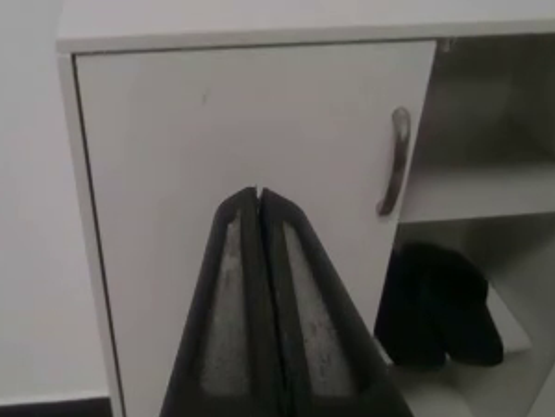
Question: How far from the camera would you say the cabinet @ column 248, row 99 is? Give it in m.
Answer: The cabinet @ column 248, row 99 sits about 0.365 m away.

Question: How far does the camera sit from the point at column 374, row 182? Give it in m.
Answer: I'd say 0.425 m.

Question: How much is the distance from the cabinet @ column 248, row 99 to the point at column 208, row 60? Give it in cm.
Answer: Roughly 3.5 cm in a straight line.

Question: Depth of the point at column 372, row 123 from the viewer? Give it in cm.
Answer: Close to 39.7 cm.

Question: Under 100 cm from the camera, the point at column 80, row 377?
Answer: Yep

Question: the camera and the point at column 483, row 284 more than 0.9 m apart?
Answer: Nope

